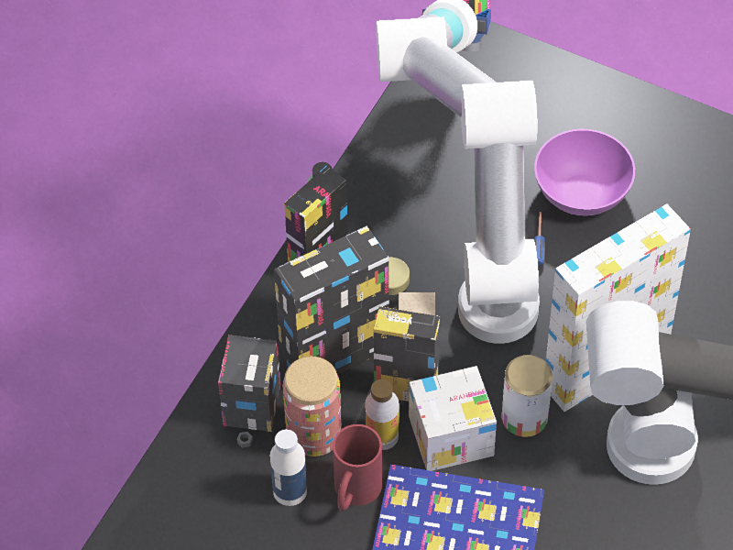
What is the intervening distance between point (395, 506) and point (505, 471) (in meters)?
0.168

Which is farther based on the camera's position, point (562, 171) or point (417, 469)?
point (562, 171)

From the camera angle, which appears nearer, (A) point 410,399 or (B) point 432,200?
(A) point 410,399

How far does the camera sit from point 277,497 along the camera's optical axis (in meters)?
3.159

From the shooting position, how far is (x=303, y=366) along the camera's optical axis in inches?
122.52

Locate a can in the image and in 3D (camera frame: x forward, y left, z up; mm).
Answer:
(526, 395), at (3125, -221, -166)

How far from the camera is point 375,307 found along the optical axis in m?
3.195

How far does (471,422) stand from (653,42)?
1.565m

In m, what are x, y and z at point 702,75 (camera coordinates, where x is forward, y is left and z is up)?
(4.430, -0.658, 0.390)

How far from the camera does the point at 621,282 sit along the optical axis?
3.046 metres

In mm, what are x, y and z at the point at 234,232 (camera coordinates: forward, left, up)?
(4229, 248, 80)

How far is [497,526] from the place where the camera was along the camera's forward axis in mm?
3126

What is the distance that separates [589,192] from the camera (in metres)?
3.459

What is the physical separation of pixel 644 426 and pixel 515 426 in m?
0.216

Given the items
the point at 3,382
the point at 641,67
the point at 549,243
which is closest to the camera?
the point at 549,243

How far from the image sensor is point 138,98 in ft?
14.472

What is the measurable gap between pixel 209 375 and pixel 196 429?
0.092 metres

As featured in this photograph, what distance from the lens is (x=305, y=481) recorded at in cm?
314.3
